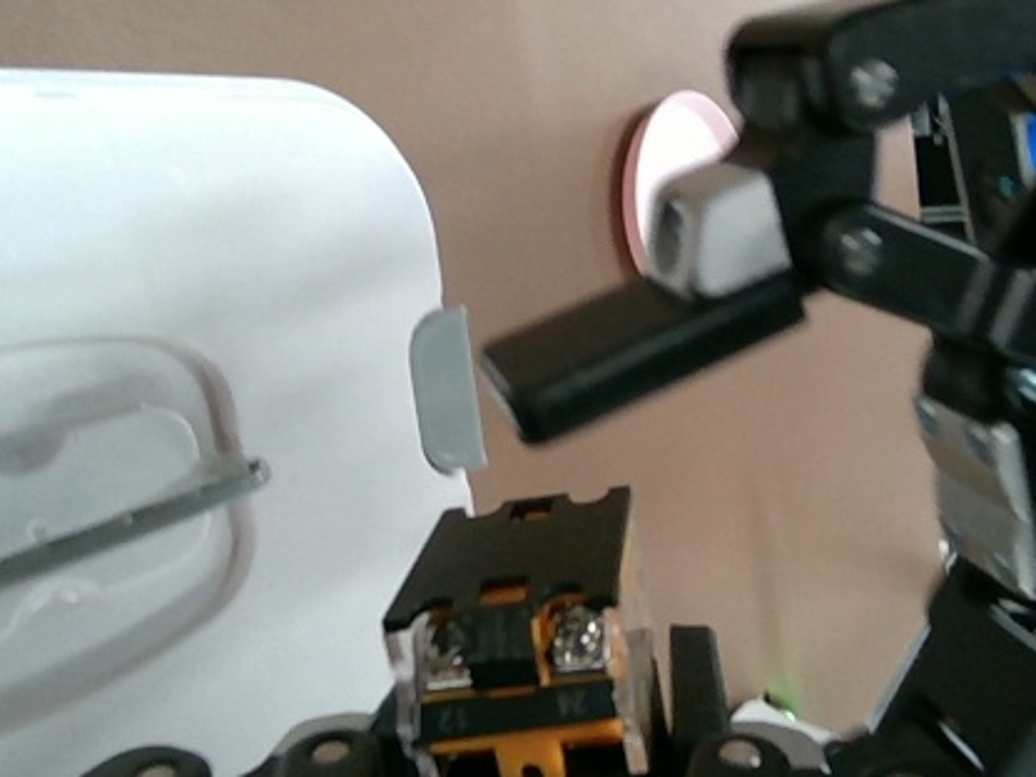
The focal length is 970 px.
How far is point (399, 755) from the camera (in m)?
0.120
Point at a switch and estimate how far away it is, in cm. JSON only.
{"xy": [516, 663], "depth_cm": 11.2}
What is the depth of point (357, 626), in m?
0.340
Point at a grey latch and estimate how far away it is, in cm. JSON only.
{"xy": [442, 389], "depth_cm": 36.6}
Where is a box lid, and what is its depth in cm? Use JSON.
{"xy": [73, 282], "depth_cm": 26.0}
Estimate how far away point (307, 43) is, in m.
0.495
